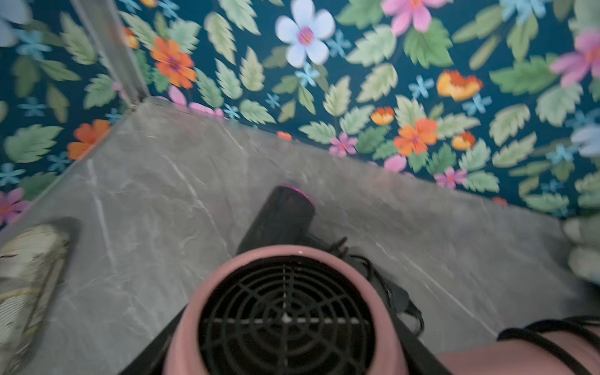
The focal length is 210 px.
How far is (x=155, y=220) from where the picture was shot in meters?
0.320

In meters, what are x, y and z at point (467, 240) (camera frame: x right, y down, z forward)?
(0.331, 0.090, 0.391)

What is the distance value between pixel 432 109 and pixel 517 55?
0.356 feet

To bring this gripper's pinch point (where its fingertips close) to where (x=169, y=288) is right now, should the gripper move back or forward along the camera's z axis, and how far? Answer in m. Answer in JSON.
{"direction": "forward", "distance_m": 0.181}

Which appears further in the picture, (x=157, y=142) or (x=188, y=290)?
(x=157, y=142)

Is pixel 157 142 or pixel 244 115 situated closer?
pixel 157 142

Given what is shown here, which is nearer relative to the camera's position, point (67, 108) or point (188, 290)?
point (188, 290)

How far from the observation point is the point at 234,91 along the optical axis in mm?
423

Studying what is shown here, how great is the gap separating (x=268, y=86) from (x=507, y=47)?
0.353 m

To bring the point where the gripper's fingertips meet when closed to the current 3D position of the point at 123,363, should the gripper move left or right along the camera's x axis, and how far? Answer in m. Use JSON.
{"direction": "left", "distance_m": 0.185}

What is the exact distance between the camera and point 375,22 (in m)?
0.294

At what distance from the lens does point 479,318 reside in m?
0.320

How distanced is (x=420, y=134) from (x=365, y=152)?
0.342 feet

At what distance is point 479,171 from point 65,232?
0.703 meters

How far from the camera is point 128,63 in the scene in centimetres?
42.7

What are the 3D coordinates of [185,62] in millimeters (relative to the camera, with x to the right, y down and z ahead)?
(-202, -228, 404)

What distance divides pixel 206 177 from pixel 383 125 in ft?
1.128

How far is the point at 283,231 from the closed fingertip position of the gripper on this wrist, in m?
0.182

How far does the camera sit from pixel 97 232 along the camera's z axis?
0.298 m

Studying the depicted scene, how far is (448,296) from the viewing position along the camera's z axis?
1.084 ft

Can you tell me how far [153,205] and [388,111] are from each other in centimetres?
42.8

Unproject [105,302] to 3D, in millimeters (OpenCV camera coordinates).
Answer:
(-227, 132, 258)

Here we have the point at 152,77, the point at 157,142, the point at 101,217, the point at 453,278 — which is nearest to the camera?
the point at 101,217

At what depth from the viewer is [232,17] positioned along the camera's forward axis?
0.330m

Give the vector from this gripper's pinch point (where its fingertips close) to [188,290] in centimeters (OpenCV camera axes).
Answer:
(-13.5, 7.6, 18.4)

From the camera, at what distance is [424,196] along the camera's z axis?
43.1 cm

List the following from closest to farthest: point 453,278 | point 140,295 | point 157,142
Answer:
1. point 140,295
2. point 453,278
3. point 157,142
